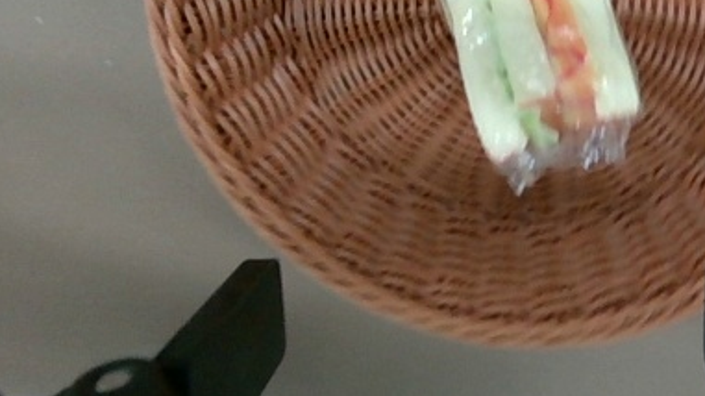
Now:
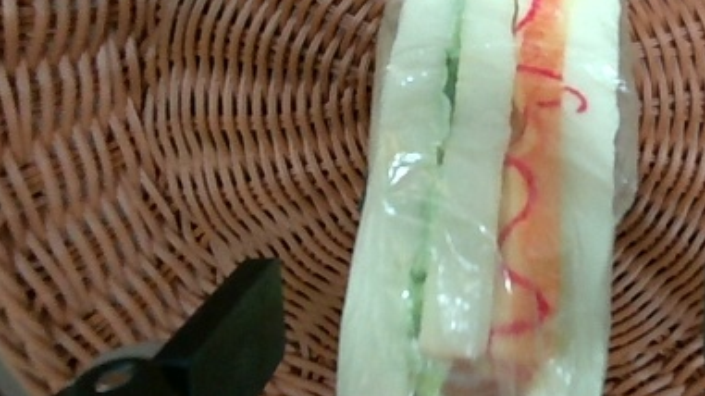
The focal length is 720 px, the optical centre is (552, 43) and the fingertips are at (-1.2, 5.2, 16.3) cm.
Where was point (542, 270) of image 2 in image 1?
[571, 38]
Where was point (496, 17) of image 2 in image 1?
out of view
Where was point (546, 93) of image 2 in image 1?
out of view
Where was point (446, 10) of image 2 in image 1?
out of view
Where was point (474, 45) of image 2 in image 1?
out of view
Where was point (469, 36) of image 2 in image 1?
out of view
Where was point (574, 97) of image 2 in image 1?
out of view
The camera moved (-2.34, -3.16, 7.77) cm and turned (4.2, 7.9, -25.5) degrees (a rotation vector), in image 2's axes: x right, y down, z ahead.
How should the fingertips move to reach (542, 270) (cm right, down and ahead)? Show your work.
In image 1: (571, 38)
Lens distortion: small
Without the rotation = (571, 38) rotated by (-4.2, -7.9, 25.5) degrees = (463, 76)
Parallax in y = 76 - 270 = -194 px
Pixels from centre = 76 - 43 = 33 px
Depth = (focal length × move down - pixels from centre × move ahead) / parallax = (720 × (-3.16) - 33 × 7.77) / (-194) = (-2275.2 - 256.41) / (-194) = -2531.61 / (-194) = 13.0 cm
Right of the camera = (x - centre x) × depth / focal length = (542 - 552) × 13.0 / 720 = -0.2 cm
Down from the camera = (y - centre y) × depth / focal length = (270 - 43) × 13.0 / 720 = 4.1 cm
Offset = (right, down, depth) - fingertips = (-0.2, 4.1, 13.0) - (-1.2, 5.2, 16.3) = (1.0, -1.1, -3.3) cm
If I closed now, would that point be between the fingertips? maybe
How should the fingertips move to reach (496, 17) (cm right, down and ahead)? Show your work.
In image 1: out of view, so can't triangulate
Depth ≈ 15.7 cm
Right of the camera = (x - centre x) × depth / focal length = (496 - 552) × 15.7 / 720 = -1.2 cm
Down from the camera = (y - centre y) × depth / focal length = (17 - 43) × 15.7 / 720 = -0.6 cm
Offset = (right, down, depth) - fingertips = (-1.2, -0.6, 15.7) - (-1.2, 5.2, 16.3) = (0.0, -5.8, -0.6) cm
If I closed now, would that point be between the fingertips? no
